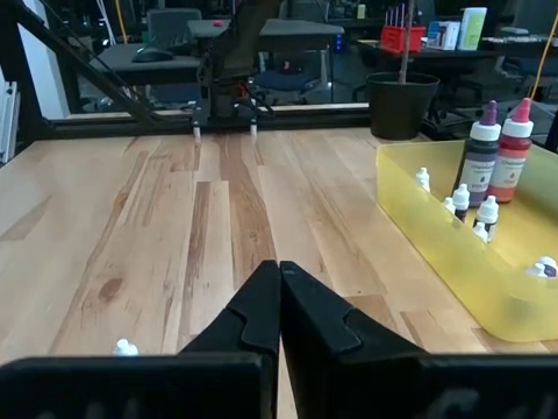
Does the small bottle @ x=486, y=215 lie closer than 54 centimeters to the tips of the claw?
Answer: yes
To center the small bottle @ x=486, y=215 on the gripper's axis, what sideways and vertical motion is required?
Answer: right by 22.8 centimeters, then down by 7.8 centimeters
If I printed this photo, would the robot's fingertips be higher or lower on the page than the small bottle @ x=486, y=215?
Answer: lower
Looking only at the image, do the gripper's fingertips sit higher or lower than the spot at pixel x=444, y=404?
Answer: higher
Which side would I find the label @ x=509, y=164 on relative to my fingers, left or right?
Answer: right
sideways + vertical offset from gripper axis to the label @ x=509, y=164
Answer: right by 29.4 centimeters, then down by 4.5 centimeters
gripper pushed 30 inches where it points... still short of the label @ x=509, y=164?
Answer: no
